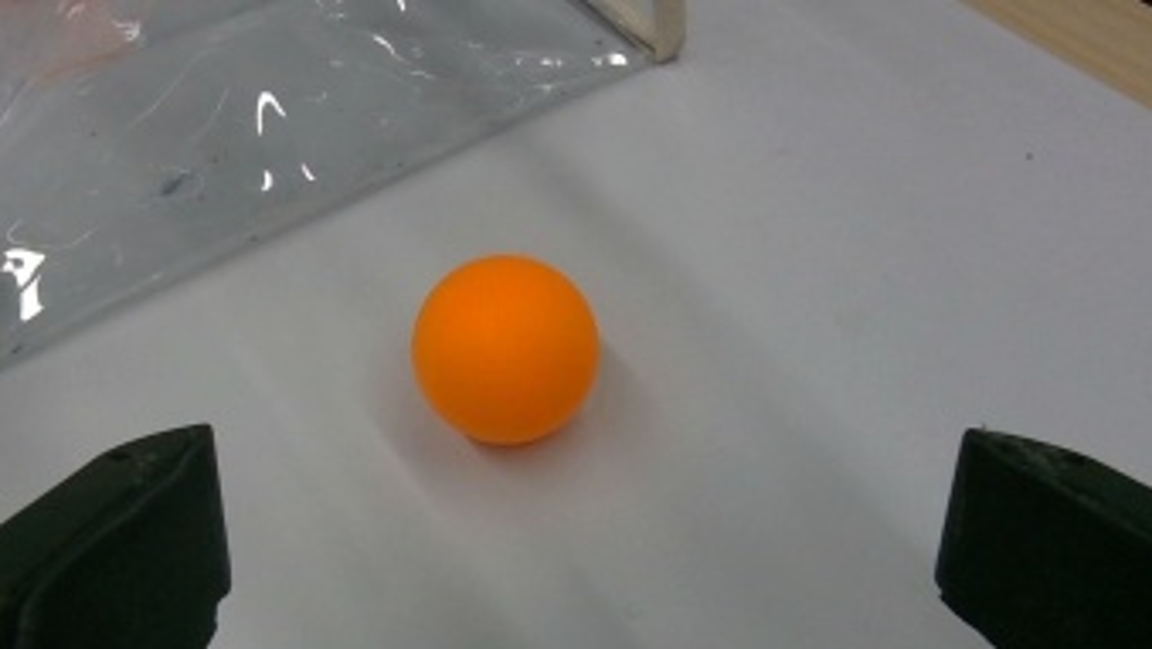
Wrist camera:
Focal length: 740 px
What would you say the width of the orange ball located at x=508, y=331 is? 38mm
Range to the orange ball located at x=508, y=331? 142mm
